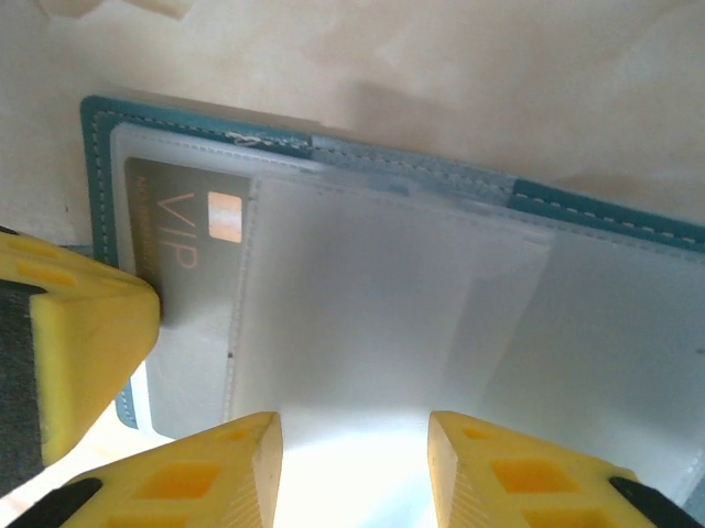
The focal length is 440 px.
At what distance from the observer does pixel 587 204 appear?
0.085m

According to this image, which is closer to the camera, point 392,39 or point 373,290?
point 392,39

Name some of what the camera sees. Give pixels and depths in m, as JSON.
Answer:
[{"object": "card holder", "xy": [100, 144], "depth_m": 0.106}]

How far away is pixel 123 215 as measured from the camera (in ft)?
0.370

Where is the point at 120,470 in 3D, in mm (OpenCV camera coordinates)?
(-36, 31, 67)

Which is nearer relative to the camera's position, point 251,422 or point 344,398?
point 251,422

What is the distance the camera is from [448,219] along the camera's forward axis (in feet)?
0.304

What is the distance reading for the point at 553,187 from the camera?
0.085m

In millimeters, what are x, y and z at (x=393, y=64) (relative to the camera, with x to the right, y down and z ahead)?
(8, -40, 84)

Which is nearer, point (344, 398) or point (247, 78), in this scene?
point (247, 78)

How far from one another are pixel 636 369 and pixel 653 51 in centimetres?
6.4

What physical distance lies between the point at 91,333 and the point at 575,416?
109mm

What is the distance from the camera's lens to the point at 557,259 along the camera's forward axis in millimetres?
90

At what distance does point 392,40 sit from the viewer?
0.082 metres

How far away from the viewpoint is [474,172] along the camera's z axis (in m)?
0.088

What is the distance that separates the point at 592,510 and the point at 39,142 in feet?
0.470

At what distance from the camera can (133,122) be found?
0.333 feet
